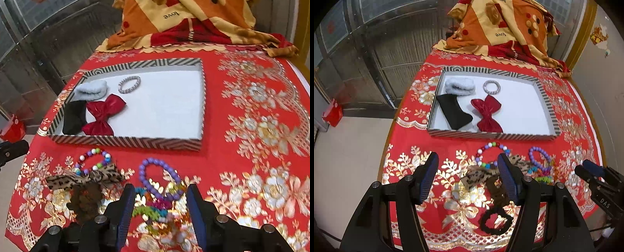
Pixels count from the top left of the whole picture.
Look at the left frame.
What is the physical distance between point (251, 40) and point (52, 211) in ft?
2.36

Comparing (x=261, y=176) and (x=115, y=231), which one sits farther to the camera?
(x=261, y=176)

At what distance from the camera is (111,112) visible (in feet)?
1.05

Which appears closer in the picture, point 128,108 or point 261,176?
point 261,176

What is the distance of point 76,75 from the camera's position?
0.49 m

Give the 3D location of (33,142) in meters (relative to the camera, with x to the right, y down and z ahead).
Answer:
(-0.330, 0.031, 0.340)

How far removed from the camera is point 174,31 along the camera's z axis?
0.51 metres

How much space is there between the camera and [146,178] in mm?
235

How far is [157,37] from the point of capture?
49.6cm

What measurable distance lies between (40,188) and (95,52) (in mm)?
554

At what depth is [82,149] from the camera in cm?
29.6

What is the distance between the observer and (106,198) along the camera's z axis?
0.22 meters

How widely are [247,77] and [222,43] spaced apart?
19.8 centimetres

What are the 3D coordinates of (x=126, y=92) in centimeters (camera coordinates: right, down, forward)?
(-6.6, -8.0, 36.4)

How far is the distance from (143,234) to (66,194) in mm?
162

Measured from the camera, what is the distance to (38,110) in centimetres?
149.0

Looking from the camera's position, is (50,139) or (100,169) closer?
(100,169)
